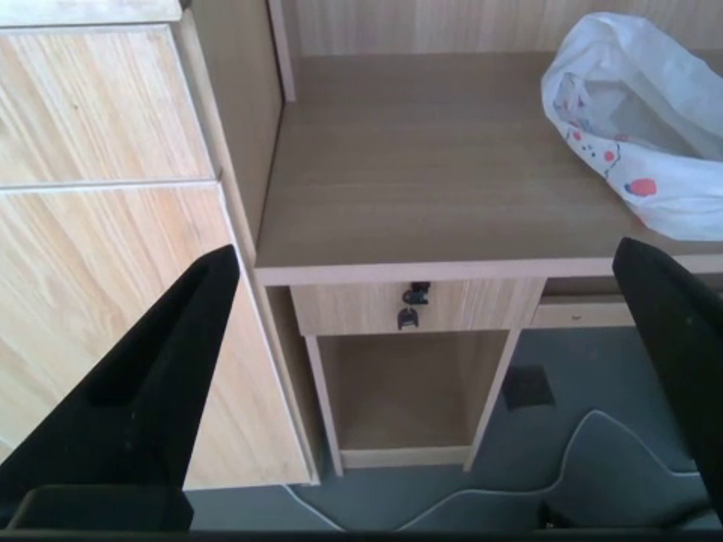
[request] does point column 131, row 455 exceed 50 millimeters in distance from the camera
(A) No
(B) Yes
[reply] B
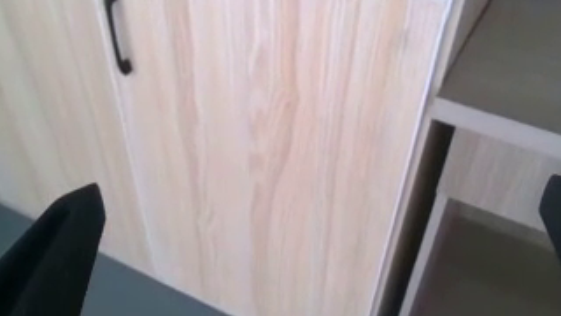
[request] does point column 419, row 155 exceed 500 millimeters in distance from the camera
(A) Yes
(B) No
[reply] A
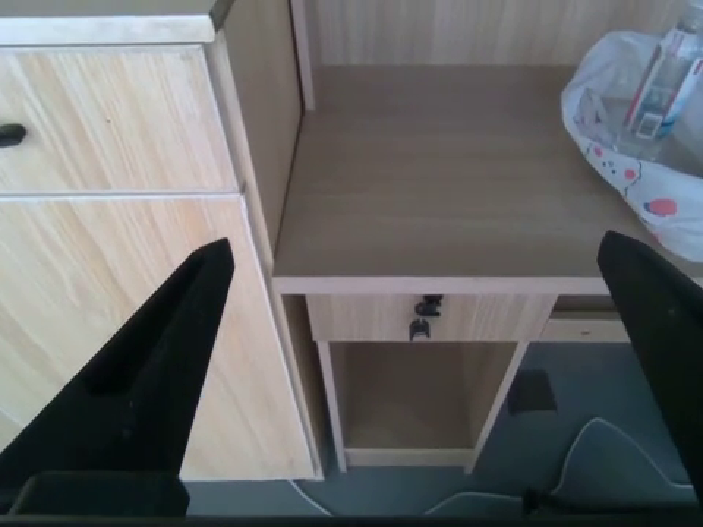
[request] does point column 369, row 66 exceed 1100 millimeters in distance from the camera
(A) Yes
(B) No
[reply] B
